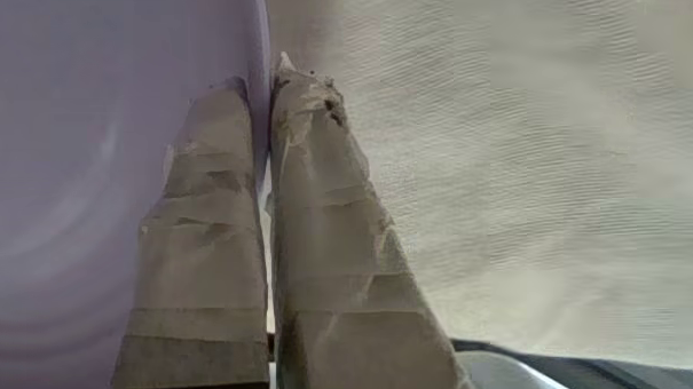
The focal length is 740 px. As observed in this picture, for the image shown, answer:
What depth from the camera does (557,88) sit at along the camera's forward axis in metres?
0.138

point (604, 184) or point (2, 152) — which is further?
point (2, 152)

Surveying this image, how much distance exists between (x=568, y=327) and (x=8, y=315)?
0.138 m

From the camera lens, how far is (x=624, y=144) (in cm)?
14.1

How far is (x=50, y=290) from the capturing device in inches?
7.33

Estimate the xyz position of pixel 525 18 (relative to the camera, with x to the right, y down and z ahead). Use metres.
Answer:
(0.030, -0.031, 0.133)

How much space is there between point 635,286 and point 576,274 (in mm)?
11

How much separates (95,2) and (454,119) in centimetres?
8.2

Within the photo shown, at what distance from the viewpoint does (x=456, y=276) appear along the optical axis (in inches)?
6.60

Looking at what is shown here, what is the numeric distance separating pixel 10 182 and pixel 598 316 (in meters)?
0.143

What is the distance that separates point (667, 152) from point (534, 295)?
44 millimetres

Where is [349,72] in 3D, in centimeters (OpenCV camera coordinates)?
(0.0, -2.4, 14.7)

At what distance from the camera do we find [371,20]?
0.142 meters

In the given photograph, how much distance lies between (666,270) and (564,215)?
2.2cm

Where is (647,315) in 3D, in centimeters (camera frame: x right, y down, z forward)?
(6.0, 2.4, 16.7)

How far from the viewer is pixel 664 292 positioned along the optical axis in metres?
0.162

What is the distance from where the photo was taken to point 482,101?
143 millimetres

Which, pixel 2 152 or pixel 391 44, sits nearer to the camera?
pixel 391 44

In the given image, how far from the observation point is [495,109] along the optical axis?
5.62 inches

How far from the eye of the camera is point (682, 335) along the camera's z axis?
169 millimetres
